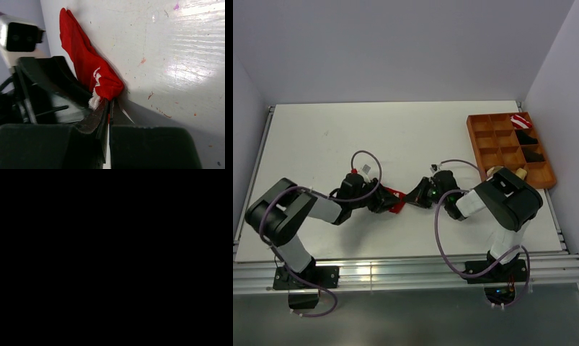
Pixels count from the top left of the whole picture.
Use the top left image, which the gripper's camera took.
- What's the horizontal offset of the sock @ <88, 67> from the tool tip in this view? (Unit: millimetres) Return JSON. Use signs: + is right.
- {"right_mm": -30}
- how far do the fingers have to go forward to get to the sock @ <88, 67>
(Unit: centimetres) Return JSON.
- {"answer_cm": 4.9}
